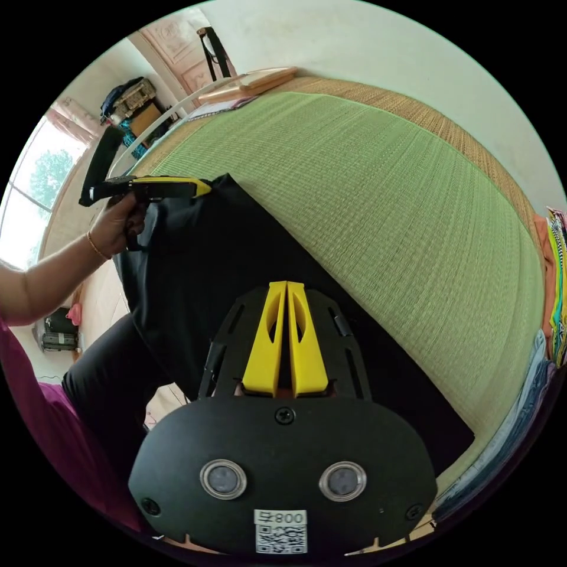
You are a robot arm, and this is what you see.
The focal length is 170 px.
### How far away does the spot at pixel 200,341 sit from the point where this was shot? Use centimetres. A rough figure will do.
31 cm

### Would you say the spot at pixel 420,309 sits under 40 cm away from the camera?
yes

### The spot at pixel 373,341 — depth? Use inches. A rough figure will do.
10 in

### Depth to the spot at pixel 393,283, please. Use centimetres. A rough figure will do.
27 cm

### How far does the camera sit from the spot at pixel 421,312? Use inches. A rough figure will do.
10 in

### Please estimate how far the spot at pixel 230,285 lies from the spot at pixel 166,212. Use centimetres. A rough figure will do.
36 cm

